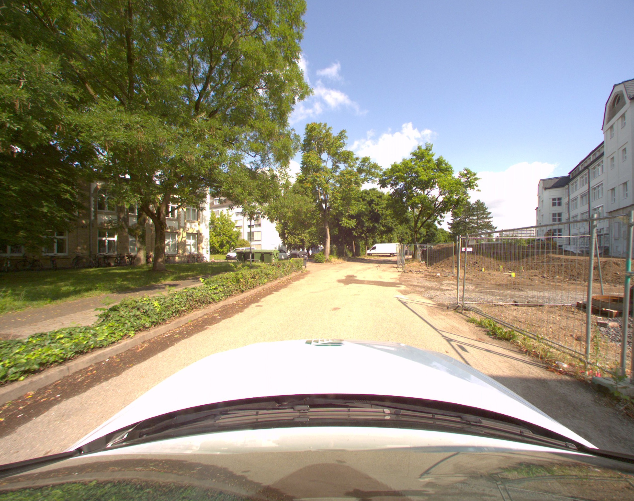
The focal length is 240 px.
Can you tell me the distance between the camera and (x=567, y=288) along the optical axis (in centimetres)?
1036

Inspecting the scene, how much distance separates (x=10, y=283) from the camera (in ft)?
31.9

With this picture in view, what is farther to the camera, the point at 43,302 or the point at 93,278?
the point at 93,278

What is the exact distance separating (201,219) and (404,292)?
82.7 ft

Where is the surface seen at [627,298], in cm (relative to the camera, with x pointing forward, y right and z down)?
(546, 704, 113)

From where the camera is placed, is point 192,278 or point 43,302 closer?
point 43,302

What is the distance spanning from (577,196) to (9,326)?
257 feet

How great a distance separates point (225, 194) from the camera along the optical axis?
7.85 meters

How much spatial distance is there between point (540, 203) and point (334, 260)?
250 ft

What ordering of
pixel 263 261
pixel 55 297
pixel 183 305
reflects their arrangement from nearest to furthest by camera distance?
pixel 183 305 → pixel 55 297 → pixel 263 261

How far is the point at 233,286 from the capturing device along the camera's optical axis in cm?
714

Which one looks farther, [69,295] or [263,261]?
[263,261]

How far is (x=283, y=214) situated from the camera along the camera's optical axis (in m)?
10.8

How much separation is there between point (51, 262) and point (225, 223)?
25680mm

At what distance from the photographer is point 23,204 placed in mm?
8662

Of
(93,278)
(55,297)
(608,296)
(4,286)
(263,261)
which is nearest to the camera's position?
(608,296)

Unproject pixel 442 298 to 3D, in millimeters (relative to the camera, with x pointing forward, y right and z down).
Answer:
(8228, 4189, 1688)

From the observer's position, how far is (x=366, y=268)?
2118cm

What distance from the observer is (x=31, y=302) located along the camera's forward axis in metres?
5.93

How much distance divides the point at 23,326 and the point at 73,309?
1278 millimetres

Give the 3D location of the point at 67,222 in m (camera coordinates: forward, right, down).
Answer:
(10.59, -11.33, -1.15)

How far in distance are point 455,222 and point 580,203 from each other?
28.2m

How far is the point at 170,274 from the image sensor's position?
12.2 m
